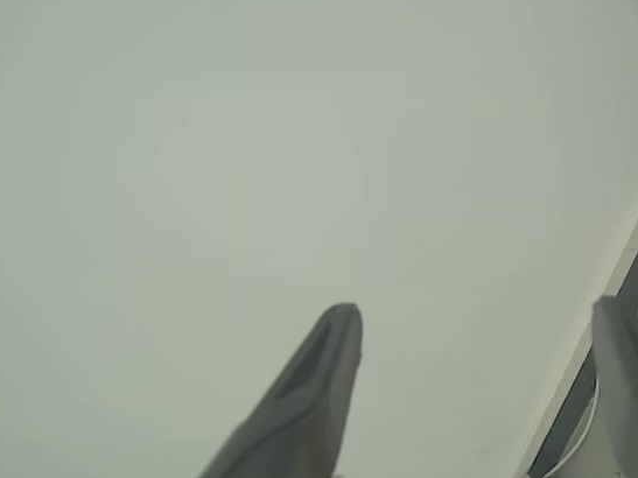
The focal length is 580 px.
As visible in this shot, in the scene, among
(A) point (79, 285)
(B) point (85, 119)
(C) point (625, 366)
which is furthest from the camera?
(A) point (79, 285)

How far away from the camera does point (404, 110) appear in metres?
0.646

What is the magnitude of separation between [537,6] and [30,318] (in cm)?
70.5

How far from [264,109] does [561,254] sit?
1.371 ft

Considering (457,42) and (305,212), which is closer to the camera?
(457,42)

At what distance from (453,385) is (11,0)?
2.256 feet

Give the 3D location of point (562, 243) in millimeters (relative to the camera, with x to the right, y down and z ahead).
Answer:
(321, 4, 723)

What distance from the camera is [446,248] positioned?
2.395ft

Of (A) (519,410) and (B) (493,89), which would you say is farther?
(A) (519,410)

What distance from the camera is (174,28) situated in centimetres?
62.2

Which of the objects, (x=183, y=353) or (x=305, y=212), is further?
(x=183, y=353)

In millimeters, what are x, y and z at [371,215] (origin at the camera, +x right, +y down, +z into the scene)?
(63, -29, 711)

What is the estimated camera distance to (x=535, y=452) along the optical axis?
35.52 inches

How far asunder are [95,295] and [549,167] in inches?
22.79

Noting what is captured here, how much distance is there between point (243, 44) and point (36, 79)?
205mm

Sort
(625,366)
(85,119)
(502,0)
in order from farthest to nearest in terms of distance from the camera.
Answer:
(85,119)
(502,0)
(625,366)

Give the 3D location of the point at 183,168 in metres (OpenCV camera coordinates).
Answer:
(-0.143, -0.077, 0.694)

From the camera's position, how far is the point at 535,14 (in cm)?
58.7

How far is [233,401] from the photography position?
33.90 inches

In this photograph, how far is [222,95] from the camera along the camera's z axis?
651mm

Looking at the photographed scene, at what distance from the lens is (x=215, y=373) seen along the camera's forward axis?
839 millimetres

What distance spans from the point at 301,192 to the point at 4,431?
0.557m

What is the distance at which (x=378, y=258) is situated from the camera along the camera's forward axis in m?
0.739
